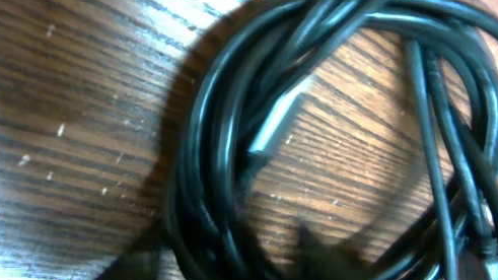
Which way is the coil near 354,120, left or right of the gripper jaws?
right
What translation of the gripper, in its own frame, lands the fingertips on the silvery plug near 278,120 (millimetres)?
right: 14, up: 31, forward: 13
How much reach is still needed along the approach axis to get level with the coil near 354,120 (millimetres)? Digits only.
32
